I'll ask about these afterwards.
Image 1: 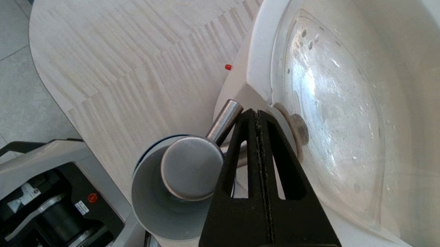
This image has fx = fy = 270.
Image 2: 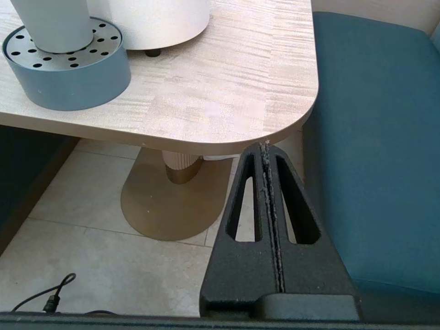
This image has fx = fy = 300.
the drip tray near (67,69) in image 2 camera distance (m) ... 0.29
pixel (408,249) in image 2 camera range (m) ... 0.52
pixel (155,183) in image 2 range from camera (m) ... 1.12
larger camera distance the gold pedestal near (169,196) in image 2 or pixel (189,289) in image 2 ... gold pedestal near (169,196) in image 2
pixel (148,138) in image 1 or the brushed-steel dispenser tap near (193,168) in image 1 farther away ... pixel (148,138) in image 1
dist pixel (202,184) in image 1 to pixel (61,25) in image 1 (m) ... 0.35
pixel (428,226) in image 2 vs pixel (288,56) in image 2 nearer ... pixel (288,56) in image 2
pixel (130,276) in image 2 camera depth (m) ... 0.92
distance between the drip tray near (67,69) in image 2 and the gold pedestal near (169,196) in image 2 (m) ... 0.82
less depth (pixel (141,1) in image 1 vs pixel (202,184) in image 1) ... pixel (202,184) in image 1
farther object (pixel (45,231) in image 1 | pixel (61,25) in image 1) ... pixel (45,231) in image 1
